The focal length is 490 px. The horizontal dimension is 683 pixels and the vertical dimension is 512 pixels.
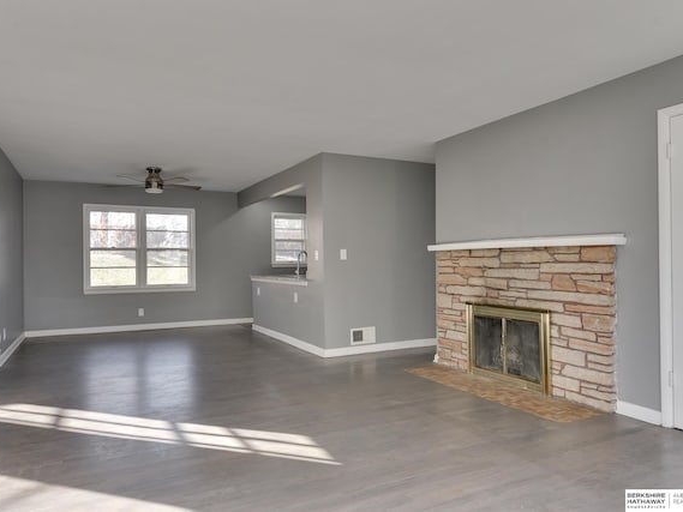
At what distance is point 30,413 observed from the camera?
3.70 metres

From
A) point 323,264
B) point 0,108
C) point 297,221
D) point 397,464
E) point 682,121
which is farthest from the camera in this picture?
point 297,221

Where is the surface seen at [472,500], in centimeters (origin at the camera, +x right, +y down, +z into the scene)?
(62, 116, 234)

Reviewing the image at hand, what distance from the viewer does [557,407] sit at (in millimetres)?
3792

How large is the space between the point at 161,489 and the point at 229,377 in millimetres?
2434

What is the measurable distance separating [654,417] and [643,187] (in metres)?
1.59

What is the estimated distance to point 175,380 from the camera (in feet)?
15.5

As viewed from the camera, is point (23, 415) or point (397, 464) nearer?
point (397, 464)

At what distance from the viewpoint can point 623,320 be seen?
3.64 m

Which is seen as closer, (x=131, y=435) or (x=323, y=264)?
(x=131, y=435)

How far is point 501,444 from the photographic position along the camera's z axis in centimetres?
305

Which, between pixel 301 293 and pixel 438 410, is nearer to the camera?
pixel 438 410

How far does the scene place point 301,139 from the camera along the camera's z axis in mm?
5283

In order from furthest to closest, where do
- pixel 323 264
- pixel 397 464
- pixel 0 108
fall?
1. pixel 323 264
2. pixel 0 108
3. pixel 397 464

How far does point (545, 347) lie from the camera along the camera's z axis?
13.5 ft

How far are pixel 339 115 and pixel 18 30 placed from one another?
2.49 meters

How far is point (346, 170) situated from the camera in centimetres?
601

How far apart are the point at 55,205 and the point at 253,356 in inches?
178

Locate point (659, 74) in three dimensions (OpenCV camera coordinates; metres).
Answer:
(2.17, -1.24, 3.42)

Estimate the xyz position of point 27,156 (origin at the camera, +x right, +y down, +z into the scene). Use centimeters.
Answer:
(-386, -122, 594)

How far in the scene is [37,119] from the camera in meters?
4.41

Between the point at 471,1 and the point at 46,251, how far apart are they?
760cm

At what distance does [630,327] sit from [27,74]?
4.63m
